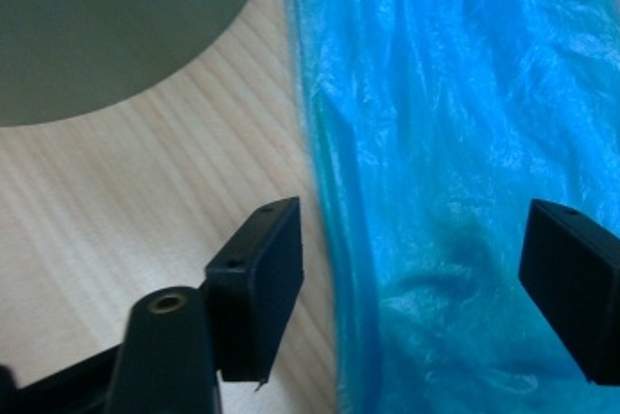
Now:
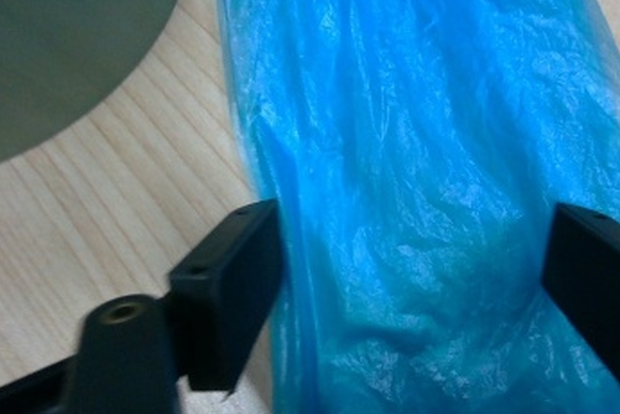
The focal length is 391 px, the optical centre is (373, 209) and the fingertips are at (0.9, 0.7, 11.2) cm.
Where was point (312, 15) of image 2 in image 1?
[371, 1]
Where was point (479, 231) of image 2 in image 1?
[521, 191]
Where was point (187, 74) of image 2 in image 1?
[271, 37]
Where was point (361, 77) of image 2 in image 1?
[414, 57]
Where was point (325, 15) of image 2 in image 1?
[382, 1]
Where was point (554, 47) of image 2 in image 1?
[589, 30]
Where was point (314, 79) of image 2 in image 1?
[372, 58]
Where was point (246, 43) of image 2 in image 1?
[312, 25]
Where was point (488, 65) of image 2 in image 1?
[529, 44]
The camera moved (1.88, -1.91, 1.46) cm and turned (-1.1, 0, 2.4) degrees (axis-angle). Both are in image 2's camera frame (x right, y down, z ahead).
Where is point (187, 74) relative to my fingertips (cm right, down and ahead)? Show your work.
Match in image 1: (271, 37)
Lens distortion: small
With the camera's turn undone = (271, 37) rotated by (1.1, 0, -2.4) degrees = (263, 32)
Parallax in x = 263 - 187 = 76 px
Pixels from centre = 263 - 373 = -110 px
Depth = (focal length * move right - pixels from centre * move ahead) / parallax = (391 * 1.88 - (-110) * 1.46) / 76 = (735.08 - (-160.6)) / 76 = 895.68 / 76 = 11.8 cm
Right of the camera = (x - centre x) * depth / focal length = (187 - 373) * 11.8 / 391 = -5.6 cm
Down from the camera = (y - centre y) * depth / focal length = (74 - 209) * 11.8 / 391 = -4.1 cm
Offset = (right, down, depth) - fingertips = (-5.6, -4.1, 11.8) - (0.9, 0.7, 11.2) = (-6.5, -4.8, 0.6) cm
Would closing now pinch that exact spot? no
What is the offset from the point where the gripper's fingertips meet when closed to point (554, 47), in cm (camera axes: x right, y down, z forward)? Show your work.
Match in image 1: (589, 30)
Lens distortion: small
With the camera's turn undone = (589, 30) rotated by (1.1, 0, -2.4) degrees = (583, 12)
Parallax in y = 12 - 47 = -35 px
Pixels from centre = 12 - 209 = -197 px
Depth = (focal length * move down - pixels from centre * move ahead) / parallax = (391 * (-1.91) - (-197) * 1.46) / (-35) = (-746.81 - (-287.62)) / (-35) = -459.19 / (-35) = 13.1 cm
Right of the camera = (x - centre x) * depth / focal length = (554 - 373) * 13.1 / 391 = 6.1 cm
Down from the camera = (y - centre y) * depth / focal length = (47 - 209) * 13.1 / 391 = -5.4 cm
Offset = (right, down, depth) - fingertips = (6.1, -5.4, 13.1) - (0.9, 0.7, 11.2) = (5.2, -6.1, 1.9) cm
Would closing now pinch that exact spot? no
